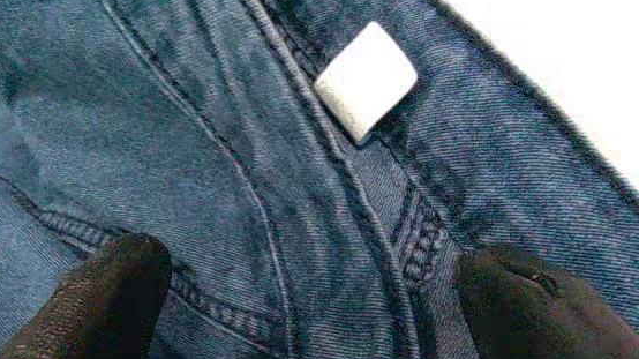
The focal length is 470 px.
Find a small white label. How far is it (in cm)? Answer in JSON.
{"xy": [366, 80], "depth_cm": 10.4}
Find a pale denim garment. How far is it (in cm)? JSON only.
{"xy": [110, 91], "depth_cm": 12.5}
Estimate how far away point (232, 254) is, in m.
0.12
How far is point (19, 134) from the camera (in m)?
0.15
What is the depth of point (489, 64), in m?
0.10
